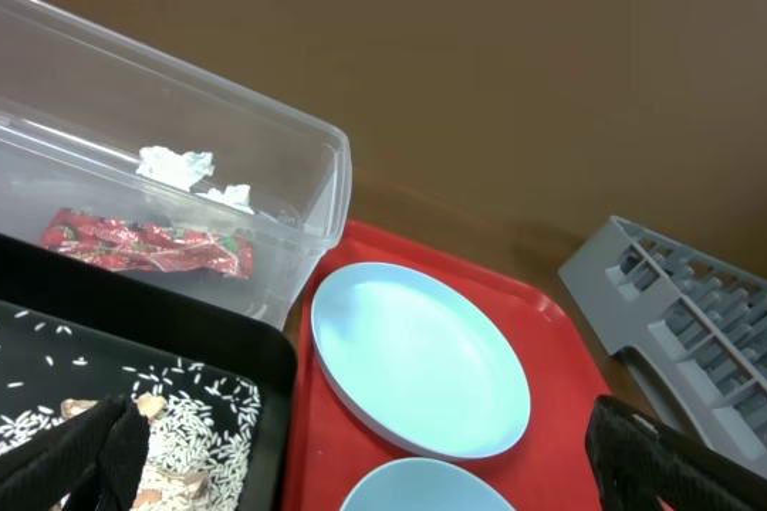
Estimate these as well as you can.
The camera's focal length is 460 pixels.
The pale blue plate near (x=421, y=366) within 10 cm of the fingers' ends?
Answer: no
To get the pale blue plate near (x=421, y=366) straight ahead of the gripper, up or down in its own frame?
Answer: The gripper should go down.
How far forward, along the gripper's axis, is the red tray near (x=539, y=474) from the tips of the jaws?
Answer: Roughly 155 mm.
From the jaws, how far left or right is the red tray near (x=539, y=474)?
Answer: About 124 mm right.
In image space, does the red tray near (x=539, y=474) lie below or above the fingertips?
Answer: The red tray near (x=539, y=474) appears below the fingertips in the picture.
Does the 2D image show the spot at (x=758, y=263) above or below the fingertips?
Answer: In the 2D image, the spot at (x=758, y=263) is above the fingertips.
